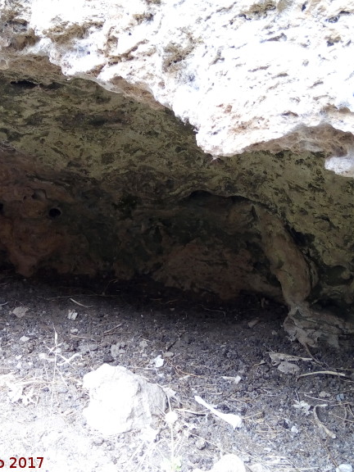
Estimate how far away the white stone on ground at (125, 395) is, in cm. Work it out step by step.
Edge pixels: (83, 409), (166, 408)
True size ≈ 24.5 cm
Size in pixels = √((166 − 83)² + (409 − 408)²) = 83 px
Focal length ≈ 570 px
Depth = focal length × true size / size in pixels = 570 × 24.5 / 83 = 168.3 cm
